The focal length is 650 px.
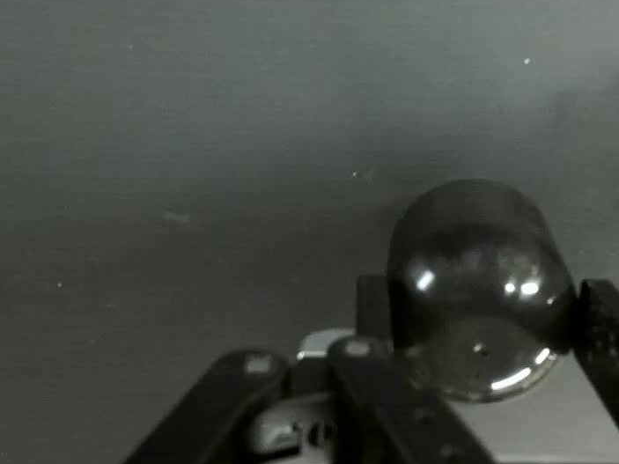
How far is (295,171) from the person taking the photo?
0.735ft

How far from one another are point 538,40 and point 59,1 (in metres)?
0.15

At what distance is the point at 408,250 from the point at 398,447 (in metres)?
0.08

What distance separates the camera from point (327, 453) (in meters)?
0.12

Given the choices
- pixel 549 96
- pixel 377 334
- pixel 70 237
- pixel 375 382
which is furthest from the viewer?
pixel 70 237

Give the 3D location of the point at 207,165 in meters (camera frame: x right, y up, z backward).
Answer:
(-0.034, 0.022, -0.225)

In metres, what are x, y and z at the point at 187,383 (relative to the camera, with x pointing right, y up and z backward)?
(-0.047, -0.059, -0.257)

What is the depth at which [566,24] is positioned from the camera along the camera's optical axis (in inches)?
7.92

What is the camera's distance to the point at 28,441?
0.888 feet

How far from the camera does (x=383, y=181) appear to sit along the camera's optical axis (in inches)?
8.79

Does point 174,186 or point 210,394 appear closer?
point 210,394

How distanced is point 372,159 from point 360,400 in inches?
5.11

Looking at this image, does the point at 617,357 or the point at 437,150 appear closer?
the point at 617,357

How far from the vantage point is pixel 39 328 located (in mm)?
251

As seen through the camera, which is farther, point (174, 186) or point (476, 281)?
point (174, 186)

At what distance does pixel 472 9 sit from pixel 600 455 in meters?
0.19

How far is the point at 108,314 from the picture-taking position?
0.813ft

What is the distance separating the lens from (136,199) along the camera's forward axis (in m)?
0.23

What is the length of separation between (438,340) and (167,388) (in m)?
0.14

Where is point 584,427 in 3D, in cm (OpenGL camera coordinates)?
(11.4, -8.1, -25.7)

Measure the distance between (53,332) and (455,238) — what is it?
16.6cm

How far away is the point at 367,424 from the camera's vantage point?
9.9 cm

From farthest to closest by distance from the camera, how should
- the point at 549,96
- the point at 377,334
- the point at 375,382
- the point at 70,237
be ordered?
1. the point at 70,237
2. the point at 549,96
3. the point at 377,334
4. the point at 375,382
